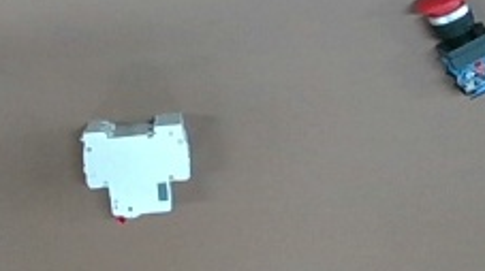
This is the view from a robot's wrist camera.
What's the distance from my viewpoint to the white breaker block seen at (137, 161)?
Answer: 60.7 cm.
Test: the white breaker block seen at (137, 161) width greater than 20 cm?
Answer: Nope.
